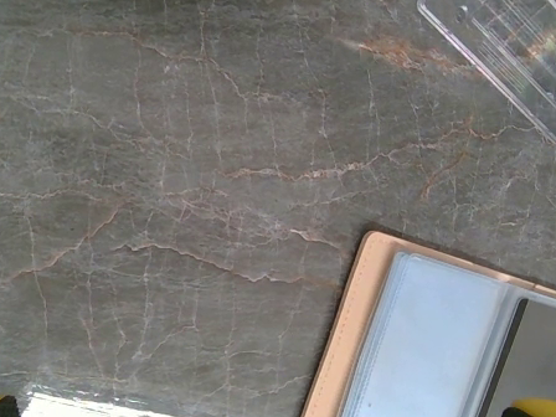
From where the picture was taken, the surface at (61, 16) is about 16.5 centimetres away.
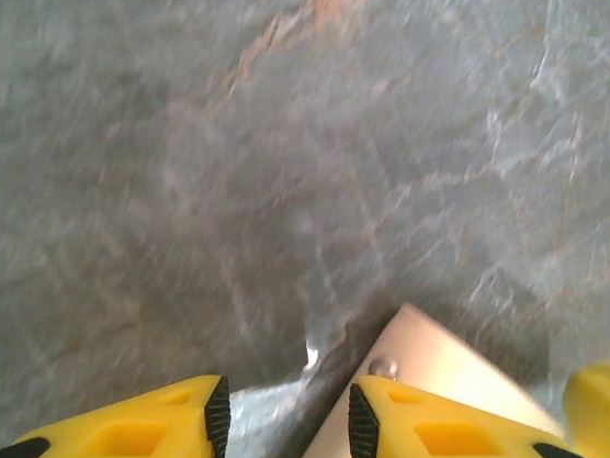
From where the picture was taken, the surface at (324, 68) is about 8.8 centimetres away.
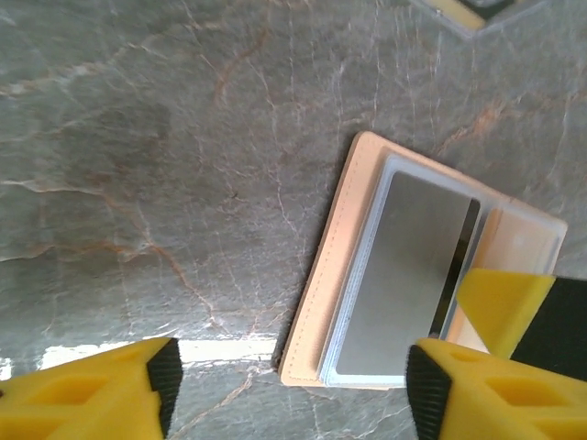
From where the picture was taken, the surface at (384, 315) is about 15.3 centimetres away.
